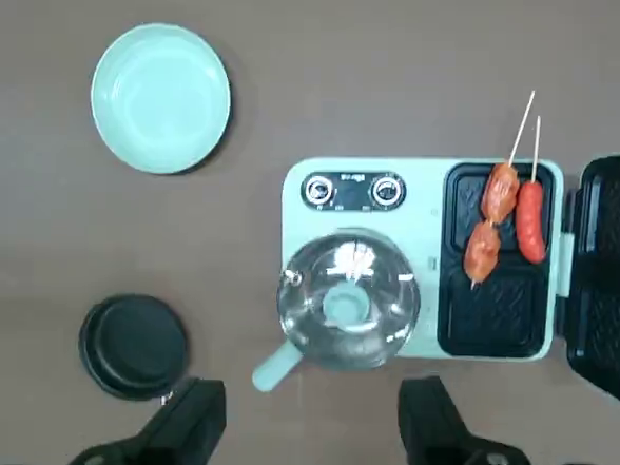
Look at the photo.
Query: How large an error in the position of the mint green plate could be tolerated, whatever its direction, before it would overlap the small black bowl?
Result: 177 mm.
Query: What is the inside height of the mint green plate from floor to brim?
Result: 17 mm.
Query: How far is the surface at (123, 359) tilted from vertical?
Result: 89°.
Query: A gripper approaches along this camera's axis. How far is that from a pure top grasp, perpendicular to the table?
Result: 9°.
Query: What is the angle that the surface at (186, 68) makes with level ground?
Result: 2°.
